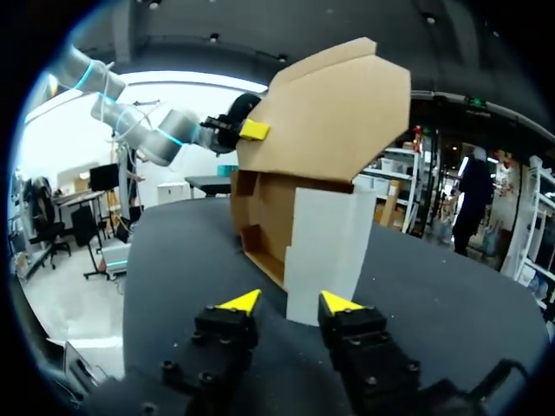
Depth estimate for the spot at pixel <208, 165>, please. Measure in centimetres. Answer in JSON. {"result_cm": 279.5}
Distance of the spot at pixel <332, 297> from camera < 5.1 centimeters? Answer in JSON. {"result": false}
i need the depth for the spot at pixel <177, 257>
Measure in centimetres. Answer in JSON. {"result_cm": 25.9}
